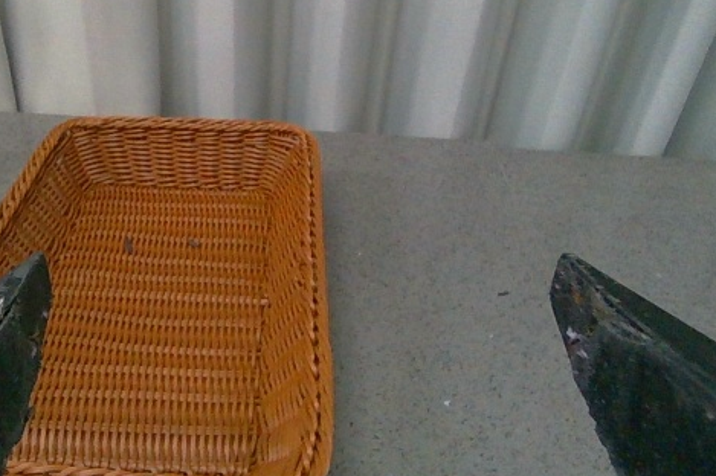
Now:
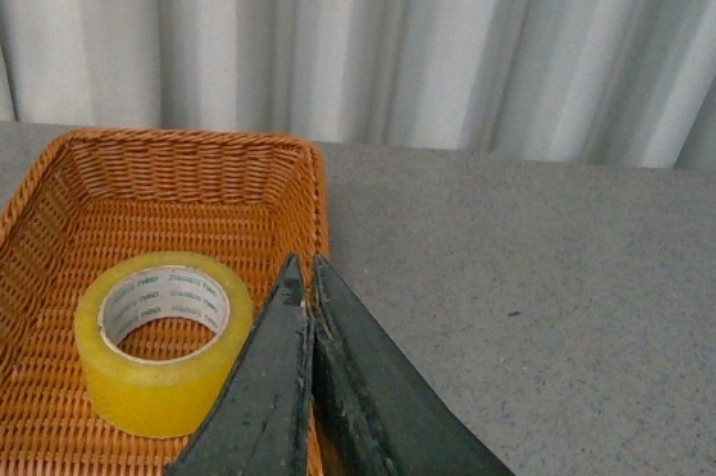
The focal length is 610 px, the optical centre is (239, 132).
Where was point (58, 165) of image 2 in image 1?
[60, 151]
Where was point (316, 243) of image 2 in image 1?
[311, 223]
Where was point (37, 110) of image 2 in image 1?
[39, 100]
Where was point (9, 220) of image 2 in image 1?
[13, 203]
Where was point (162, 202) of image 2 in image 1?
[161, 188]
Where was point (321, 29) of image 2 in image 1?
[317, 20]
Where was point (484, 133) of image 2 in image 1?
[477, 122]
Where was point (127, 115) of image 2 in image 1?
[127, 104]
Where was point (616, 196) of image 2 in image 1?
[605, 182]
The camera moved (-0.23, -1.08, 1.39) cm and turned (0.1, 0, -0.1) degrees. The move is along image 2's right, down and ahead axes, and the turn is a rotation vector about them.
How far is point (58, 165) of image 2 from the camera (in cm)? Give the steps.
In image 1: (60, 151)
Lens distortion: small
With the camera's turn undone = (60, 151) rotated by (-0.1, 0, 0.1) degrees = (60, 152)
Disparity in y = 152 - 165 = -13 px
Pixels from centre = 152 - 132 = 20 px
Depth = (focal length * move down - pixels from centre * move ahead) / disparity = (610 * (-1.08) - 20 * 1.39) / (-13) = (-658.8 - 27.8) / (-13) = -686.6 / (-13) = 52.8 cm
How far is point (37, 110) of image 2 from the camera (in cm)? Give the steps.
In image 1: (39, 100)
Lens distortion: small
With the camera's turn undone = (39, 100) rotated by (-0.1, 0, 0.1) degrees = (39, 101)
Disparity in y = 101 - 110 = -9 px, too small to triangulate
Depth by eye: about 71.5 cm
